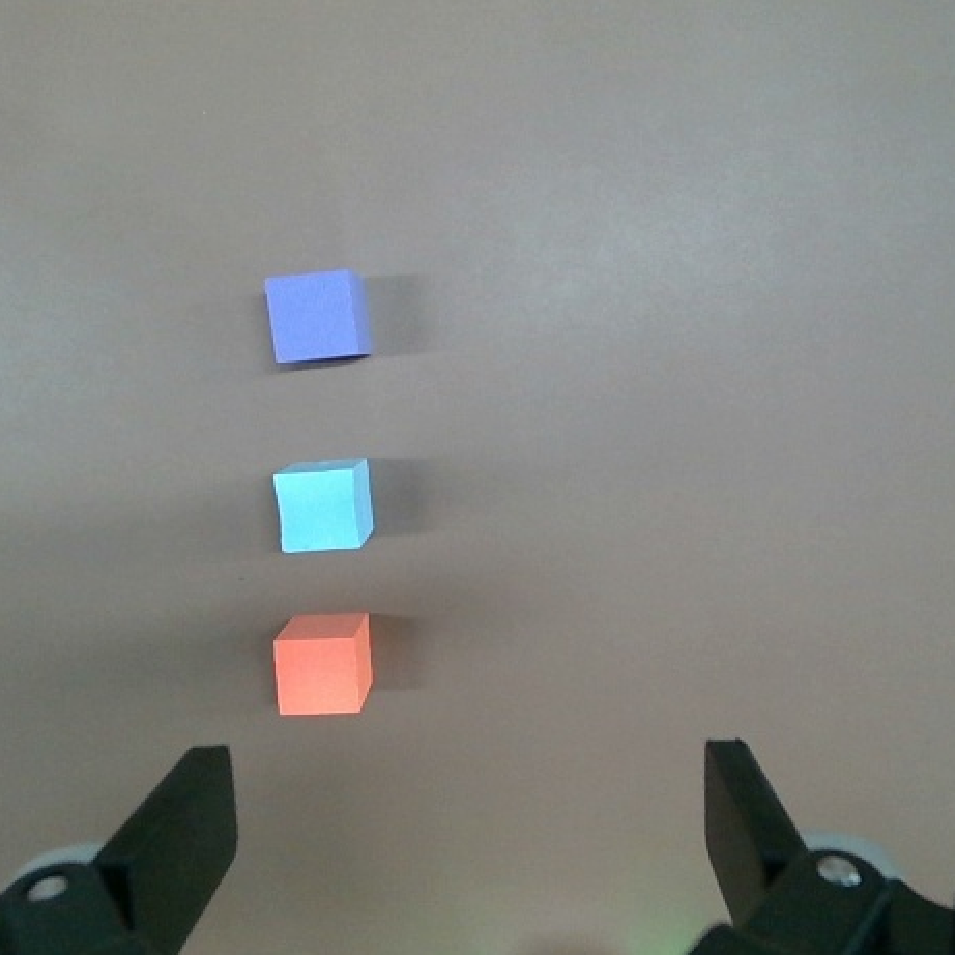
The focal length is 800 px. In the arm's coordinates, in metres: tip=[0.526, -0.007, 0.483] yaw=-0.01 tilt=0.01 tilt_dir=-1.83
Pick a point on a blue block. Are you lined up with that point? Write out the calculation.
Blue block: at (326, 514)
Where the gripper would land: (505, 462)
Error right in the picture ≈ -0.130 m
Error up in the picture ≈ -0.028 m
Picture right, in the arm's axes = (cos(yaw), sin(yaw)) = (cos(-0.01), sin(-0.01)) = (1.000, -0.010)
Picture up, in the arm's axes = (-sin(yaw), cos(yaw)) = (0.010, 1.000)
Move = error right · picture right + error up · picture up = -0.130 · (1.000, -0.010) + (-0.028) · (0.010, 1.000) = (-0.130, -0.027) m
Goal = tip + move = (0.526, -0.007) + (-0.130, -0.027) = (0.396, -0.034) m
Length of the move = √((-0.130)² + (-0.027)²) = 0.133 m
Lined up (within 0.02 m)? 0.133 ≥ 0.02, so no
